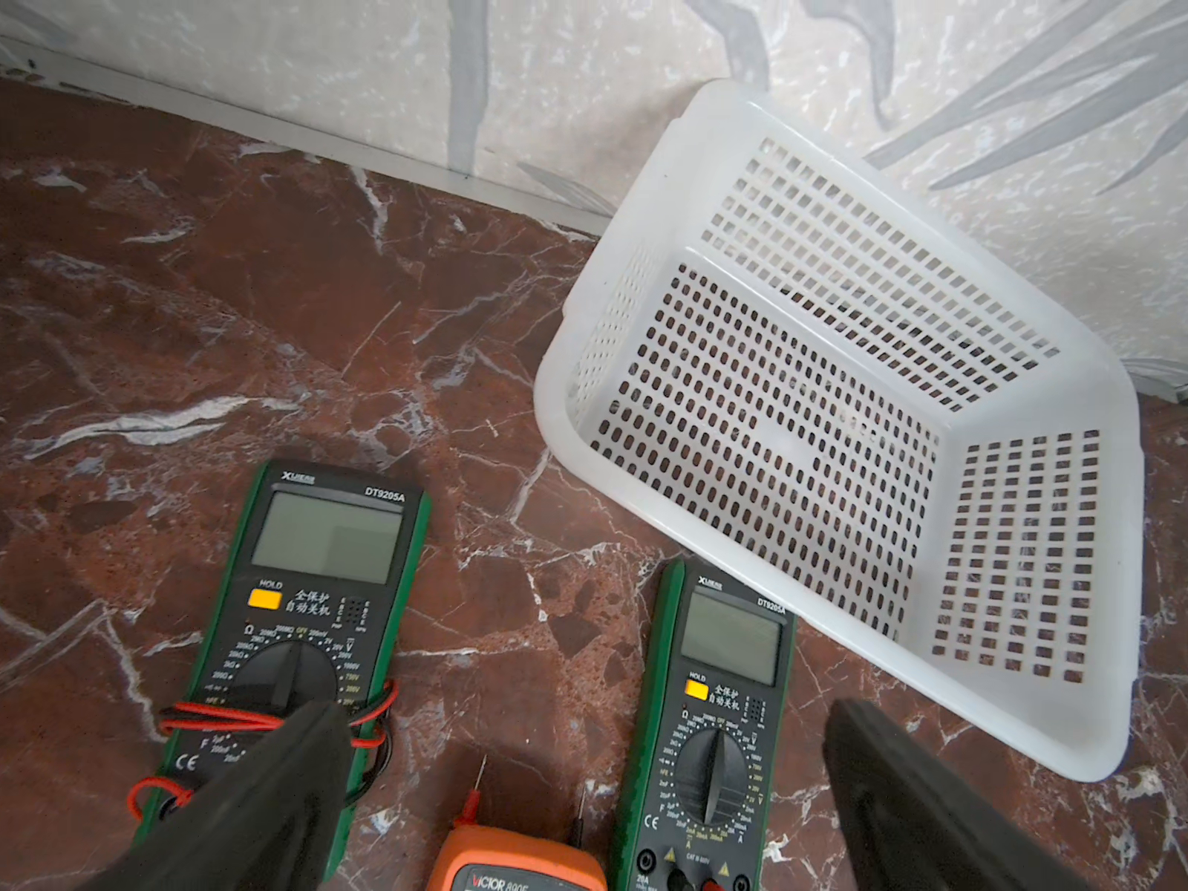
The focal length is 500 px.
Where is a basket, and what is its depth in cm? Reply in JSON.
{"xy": [782, 431], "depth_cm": 37.1}
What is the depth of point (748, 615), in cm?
30.6
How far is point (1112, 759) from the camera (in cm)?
25.2
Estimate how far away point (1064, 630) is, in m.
0.295
